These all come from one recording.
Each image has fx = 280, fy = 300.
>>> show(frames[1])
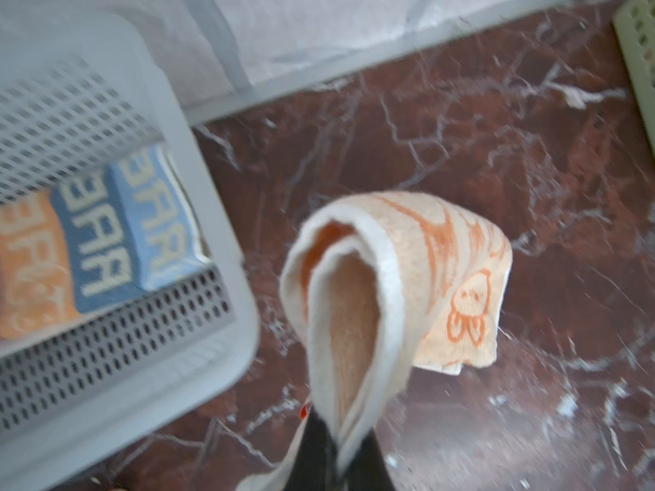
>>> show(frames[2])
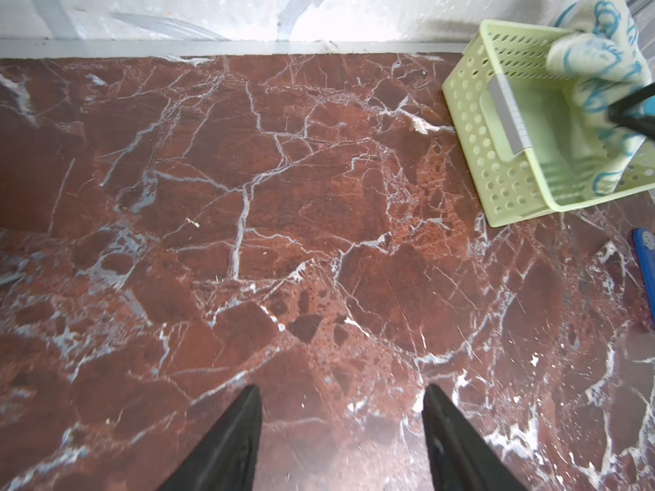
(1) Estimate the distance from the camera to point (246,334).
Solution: ~233 millimetres.
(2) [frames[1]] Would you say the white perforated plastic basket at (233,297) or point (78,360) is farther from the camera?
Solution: Point (78,360).
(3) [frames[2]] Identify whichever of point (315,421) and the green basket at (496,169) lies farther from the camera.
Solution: The green basket at (496,169).
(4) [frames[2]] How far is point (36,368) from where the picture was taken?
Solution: ~196 millimetres.
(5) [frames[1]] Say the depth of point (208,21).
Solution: ~249 millimetres.
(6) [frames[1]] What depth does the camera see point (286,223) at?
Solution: ~289 millimetres.
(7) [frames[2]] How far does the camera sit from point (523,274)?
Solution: ~330 millimetres.
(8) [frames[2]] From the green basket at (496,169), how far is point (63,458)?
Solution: ~436 millimetres.
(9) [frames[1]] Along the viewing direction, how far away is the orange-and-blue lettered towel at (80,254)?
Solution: ~273 millimetres.
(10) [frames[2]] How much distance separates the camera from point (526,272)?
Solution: ~332 millimetres.
